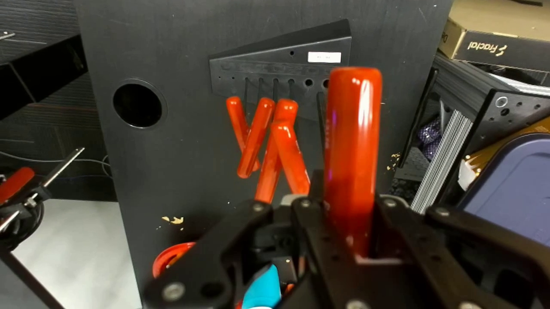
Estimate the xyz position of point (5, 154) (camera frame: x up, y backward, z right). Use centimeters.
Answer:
(0.3, -139.3, -120.0)

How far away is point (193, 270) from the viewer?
0.294 feet

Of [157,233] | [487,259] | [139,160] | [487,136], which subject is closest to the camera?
[487,259]

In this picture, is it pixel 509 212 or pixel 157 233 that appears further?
pixel 157 233

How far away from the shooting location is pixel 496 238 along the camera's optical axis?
0.341ft

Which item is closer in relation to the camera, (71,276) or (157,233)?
(157,233)

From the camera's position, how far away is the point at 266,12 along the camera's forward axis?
0.416 meters

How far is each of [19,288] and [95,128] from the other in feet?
3.455

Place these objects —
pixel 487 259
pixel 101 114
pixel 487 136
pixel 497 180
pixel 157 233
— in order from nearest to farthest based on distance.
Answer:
pixel 487 259, pixel 497 180, pixel 487 136, pixel 101 114, pixel 157 233

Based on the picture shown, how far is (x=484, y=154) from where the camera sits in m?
0.425

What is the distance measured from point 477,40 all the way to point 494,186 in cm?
26.1

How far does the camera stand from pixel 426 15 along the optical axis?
42.6 cm

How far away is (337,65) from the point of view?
0.411m

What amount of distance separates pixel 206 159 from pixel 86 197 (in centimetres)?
125.2

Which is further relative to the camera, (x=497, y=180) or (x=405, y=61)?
(x=405, y=61)

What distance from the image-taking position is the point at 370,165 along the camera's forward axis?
0.125 m

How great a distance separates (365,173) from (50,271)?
1.343m

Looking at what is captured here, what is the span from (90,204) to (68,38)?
0.951 metres

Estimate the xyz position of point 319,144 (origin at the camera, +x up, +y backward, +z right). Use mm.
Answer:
(17, -523, 69)

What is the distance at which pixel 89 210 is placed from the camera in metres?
1.401

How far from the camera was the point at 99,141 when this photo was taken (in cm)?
136.9

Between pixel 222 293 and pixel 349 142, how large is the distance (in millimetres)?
70

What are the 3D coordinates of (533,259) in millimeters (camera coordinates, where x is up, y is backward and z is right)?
(-31, -94, 76)
